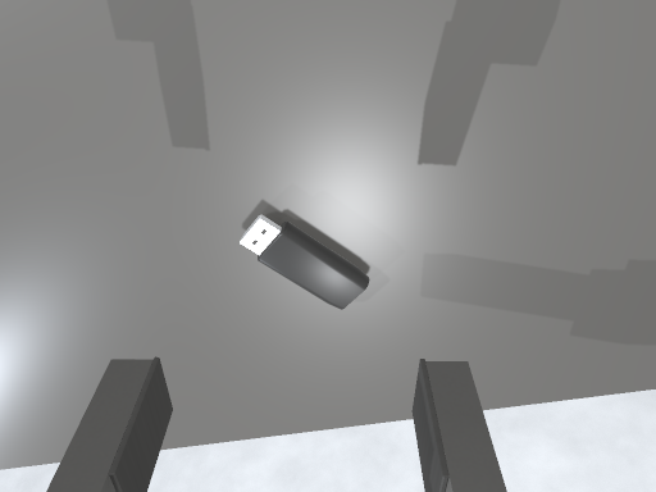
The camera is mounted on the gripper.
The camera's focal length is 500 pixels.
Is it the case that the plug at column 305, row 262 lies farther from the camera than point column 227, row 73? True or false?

True.

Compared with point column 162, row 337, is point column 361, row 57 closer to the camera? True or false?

True.

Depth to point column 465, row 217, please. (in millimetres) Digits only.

177

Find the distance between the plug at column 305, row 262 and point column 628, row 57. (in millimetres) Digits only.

118

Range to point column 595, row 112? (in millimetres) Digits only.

152

